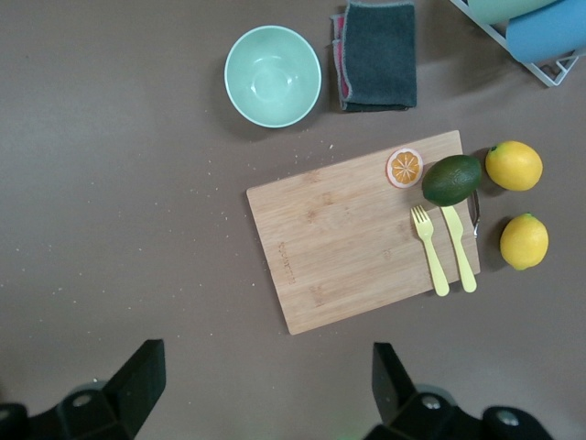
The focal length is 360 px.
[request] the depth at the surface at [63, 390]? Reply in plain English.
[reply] Depth: 54 centimetres.
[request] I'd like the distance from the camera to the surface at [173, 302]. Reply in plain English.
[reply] The camera is 53 centimetres from the surface at [173, 302].
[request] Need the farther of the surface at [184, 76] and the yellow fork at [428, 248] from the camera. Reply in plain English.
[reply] My answer is the yellow fork at [428, 248].
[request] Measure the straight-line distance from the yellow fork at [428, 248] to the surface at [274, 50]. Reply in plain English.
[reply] 37 centimetres
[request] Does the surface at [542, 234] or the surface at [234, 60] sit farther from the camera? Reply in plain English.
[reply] The surface at [542, 234] lies farther out.
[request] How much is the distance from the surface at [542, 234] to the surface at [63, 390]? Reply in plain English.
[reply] Close to 77 centimetres.
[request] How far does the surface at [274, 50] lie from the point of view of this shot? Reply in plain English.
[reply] About 45 centimetres.
